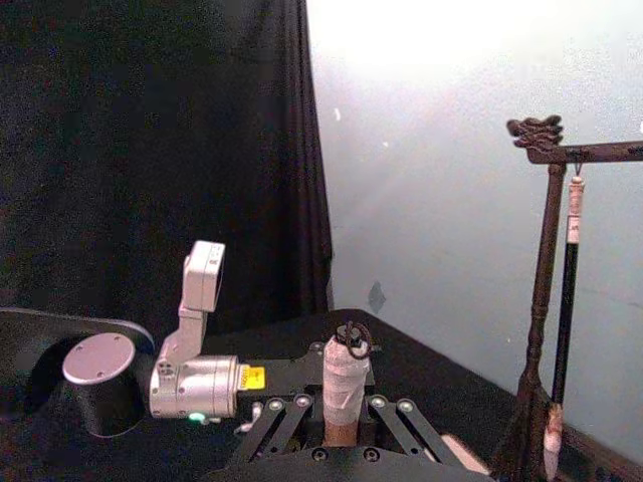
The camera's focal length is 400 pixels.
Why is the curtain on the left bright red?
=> The curtain on the left isn't red; it's black.
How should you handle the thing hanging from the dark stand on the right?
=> Grip the shaft gently and unhook its loop.
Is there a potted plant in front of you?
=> No, there is no potted plant in view.
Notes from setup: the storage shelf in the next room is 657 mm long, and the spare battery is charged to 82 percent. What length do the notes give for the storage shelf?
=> 657 mm
Which is at less depth: the spot at pixel (94, 428) or the end cap at (345, 381)?
=> end cap at (345, 381)
